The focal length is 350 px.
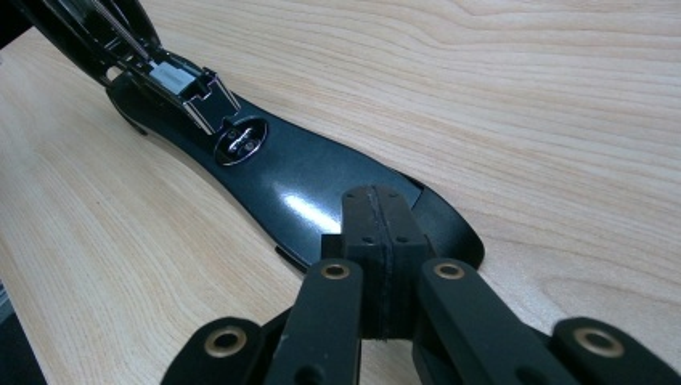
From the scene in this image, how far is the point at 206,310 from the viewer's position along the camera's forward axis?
0.13 metres

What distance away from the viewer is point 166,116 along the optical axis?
0.576 ft

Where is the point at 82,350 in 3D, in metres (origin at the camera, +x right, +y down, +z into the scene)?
(-0.104, 0.064, 0.140)

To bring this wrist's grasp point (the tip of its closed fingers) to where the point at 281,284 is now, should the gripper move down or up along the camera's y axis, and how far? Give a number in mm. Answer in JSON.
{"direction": "down", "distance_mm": 28}

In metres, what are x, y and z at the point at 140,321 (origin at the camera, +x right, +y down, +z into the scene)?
(-0.080, 0.052, 0.139)

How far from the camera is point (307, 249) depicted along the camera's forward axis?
10.1cm

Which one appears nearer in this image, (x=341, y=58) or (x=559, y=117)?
(x=559, y=117)

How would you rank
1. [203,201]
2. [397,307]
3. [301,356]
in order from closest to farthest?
1. [301,356]
2. [397,307]
3. [203,201]

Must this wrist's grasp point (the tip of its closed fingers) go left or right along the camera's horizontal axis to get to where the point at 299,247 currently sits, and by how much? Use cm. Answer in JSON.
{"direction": "left", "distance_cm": 2.1}

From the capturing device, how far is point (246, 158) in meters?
0.15

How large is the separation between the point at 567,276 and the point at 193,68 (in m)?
0.16

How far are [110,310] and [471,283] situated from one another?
150 mm

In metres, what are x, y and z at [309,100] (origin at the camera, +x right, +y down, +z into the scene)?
(-0.016, -0.048, 0.183)

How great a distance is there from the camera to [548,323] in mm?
99

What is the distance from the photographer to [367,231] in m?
0.08

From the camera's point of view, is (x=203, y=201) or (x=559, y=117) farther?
(x=203, y=201)

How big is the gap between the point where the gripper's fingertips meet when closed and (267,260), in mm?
50

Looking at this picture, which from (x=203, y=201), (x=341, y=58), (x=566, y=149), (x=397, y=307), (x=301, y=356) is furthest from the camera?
(x=341, y=58)

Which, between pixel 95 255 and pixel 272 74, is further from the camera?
pixel 272 74

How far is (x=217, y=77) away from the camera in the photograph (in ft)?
0.47

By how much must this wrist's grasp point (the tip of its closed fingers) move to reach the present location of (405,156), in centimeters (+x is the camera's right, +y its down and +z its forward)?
(1.8, -2.1, 3.3)

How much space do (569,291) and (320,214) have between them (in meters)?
0.08

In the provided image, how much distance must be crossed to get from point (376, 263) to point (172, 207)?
130 millimetres

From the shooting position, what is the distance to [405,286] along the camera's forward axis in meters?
0.07

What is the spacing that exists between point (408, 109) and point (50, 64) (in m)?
0.34

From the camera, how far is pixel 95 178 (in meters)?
0.20

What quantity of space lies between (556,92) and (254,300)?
145 mm
